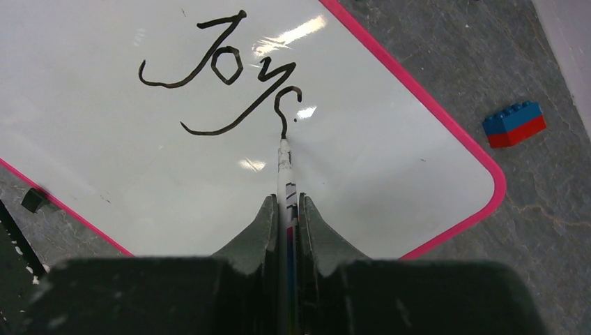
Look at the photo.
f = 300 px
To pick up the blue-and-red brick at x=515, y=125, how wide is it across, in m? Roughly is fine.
0.05 m
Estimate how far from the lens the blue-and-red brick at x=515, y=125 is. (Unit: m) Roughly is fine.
0.39 m
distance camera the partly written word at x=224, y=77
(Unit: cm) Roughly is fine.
18 cm
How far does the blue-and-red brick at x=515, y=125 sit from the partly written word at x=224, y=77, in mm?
390 mm
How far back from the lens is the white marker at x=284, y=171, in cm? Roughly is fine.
16 cm
